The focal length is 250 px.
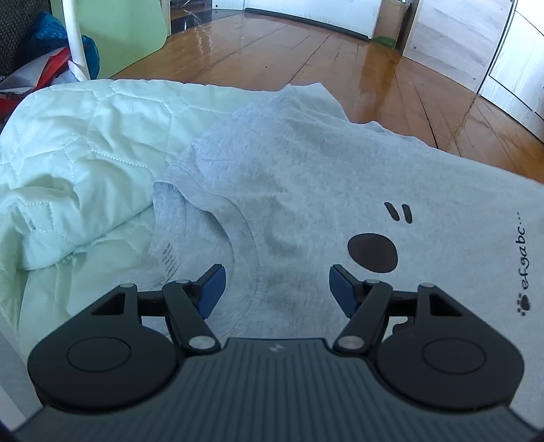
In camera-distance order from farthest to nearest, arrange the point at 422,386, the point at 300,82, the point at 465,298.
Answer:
the point at 300,82 > the point at 465,298 > the point at 422,386

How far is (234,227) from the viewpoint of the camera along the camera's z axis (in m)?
0.206

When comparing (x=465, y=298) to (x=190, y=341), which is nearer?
(x=190, y=341)

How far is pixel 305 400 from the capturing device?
0.043 metres

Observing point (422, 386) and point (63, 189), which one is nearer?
point (422, 386)

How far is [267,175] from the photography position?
24.2 cm

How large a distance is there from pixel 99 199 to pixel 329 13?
4.268 feet

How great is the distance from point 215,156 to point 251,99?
106 millimetres

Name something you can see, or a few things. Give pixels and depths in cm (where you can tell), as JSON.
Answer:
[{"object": "light grey T-shirt", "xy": [299, 159], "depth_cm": 26.1}, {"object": "shiny wooden floor", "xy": [306, 50], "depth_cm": 65.9}, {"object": "green panel", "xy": [122, 30], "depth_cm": 44.4}, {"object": "white pole", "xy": [75, 37]}, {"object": "pale quilted cover", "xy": [77, 135], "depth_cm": 16.9}]

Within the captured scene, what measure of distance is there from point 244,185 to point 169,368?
7.60 inches

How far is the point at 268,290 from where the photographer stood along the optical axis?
0.578ft

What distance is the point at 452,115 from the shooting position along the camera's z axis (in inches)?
22.20

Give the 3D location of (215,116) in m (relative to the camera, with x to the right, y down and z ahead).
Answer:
(-0.065, -0.110, 0.257)

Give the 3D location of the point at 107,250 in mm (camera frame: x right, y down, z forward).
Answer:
(-136, 27, 173)

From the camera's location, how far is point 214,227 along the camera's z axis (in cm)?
20.5

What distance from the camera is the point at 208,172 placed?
0.231 metres

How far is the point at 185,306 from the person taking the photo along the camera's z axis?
79 millimetres

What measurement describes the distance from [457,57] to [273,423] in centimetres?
136.6
